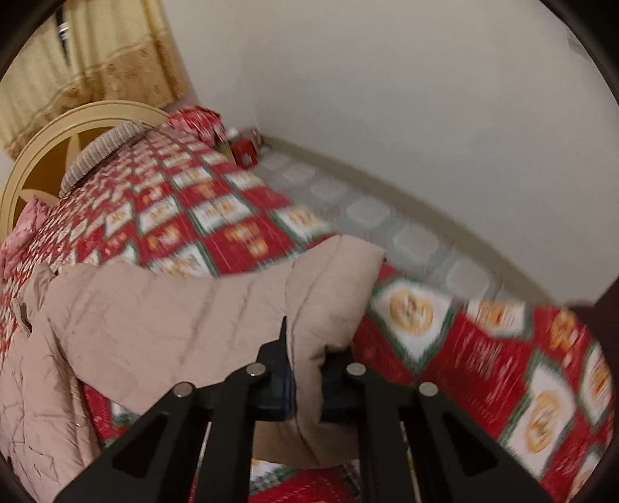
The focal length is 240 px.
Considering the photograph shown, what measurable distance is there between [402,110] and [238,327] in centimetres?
100.8

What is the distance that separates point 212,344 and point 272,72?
1.58 meters

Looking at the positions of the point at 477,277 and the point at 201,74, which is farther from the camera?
the point at 201,74

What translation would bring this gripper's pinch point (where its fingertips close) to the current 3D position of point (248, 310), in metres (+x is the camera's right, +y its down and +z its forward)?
(-0.044, 0.000, 0.050)

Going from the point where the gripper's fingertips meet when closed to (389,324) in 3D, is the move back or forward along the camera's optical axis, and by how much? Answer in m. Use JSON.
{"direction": "forward", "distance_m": 0.035}

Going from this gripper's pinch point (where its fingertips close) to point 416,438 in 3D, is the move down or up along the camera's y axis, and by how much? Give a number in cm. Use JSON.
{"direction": "down", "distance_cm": 1.7}

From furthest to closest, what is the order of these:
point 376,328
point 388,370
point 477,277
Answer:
1. point 477,277
2. point 376,328
3. point 388,370

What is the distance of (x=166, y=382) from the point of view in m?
0.15

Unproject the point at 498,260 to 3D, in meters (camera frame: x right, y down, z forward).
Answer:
(0.911, -0.010, 0.833)

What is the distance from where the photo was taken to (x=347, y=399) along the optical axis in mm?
67

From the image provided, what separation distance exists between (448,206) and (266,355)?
1.11 meters

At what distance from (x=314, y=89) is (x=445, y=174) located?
0.80 metres

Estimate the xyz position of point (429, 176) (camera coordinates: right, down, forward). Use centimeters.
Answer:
(56.3, -38.8, 90.0)

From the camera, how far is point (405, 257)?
1027mm

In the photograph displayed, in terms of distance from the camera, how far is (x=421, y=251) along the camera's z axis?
3.374 feet

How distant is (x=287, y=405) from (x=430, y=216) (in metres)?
1.21

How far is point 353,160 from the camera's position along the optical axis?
48.20 inches

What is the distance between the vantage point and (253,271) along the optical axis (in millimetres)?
212

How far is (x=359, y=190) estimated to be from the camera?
4.403 feet

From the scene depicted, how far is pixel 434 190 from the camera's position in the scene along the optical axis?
92.7 cm

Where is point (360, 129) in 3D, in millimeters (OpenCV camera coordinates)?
(282, -664, 1016)

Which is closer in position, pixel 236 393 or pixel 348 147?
pixel 236 393

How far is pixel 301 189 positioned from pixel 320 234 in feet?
4.21

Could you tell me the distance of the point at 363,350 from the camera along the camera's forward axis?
154 millimetres

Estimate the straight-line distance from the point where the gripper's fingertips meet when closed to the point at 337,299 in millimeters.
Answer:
44

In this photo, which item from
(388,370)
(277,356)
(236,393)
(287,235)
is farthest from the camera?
(287,235)

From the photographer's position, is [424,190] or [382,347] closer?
[382,347]
